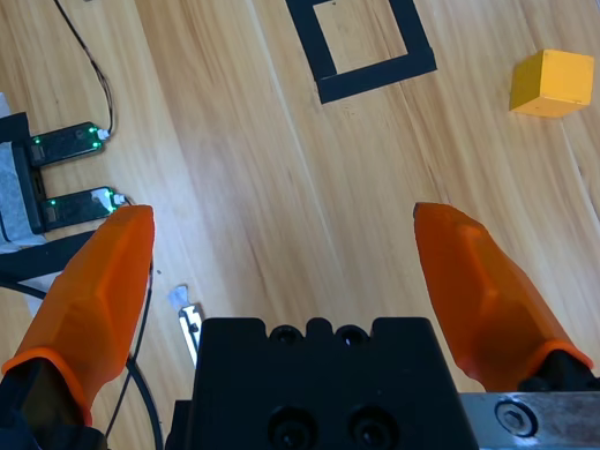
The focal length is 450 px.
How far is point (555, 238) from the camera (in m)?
0.369
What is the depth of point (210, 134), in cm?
36.2
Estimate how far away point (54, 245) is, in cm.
34.9
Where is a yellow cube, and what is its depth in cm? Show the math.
Location: (553, 81)
Opposite edges: (548, 117), (556, 51)
Span in pixels = sqrt((556 - 548)^2 + (117 - 51)^2) = 66 px
Real span: about 5.2 cm
Depth = focal length * real span / span in pixels = 450 * 5.2 / 66 = 35.5 cm
